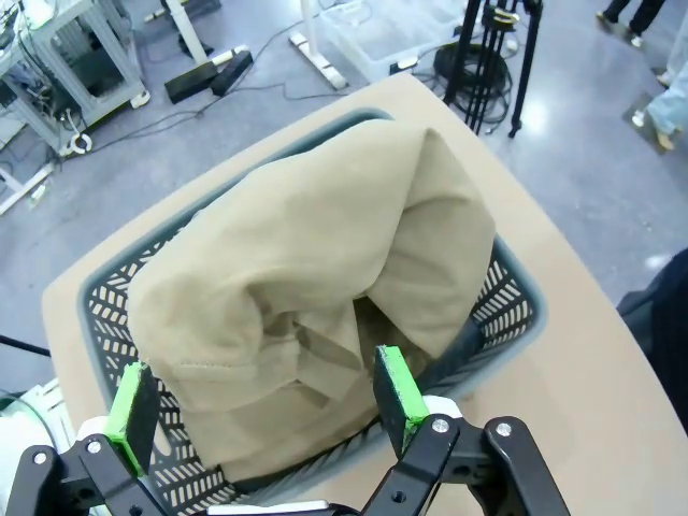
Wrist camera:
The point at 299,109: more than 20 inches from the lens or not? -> yes
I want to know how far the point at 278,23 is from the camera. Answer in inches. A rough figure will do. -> ~64 inches
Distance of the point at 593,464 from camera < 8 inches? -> no
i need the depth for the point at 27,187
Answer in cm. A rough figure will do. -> ~138 centimetres
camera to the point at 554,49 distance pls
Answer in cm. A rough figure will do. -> ~152 centimetres
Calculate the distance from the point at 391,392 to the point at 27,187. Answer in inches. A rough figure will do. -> ~79 inches
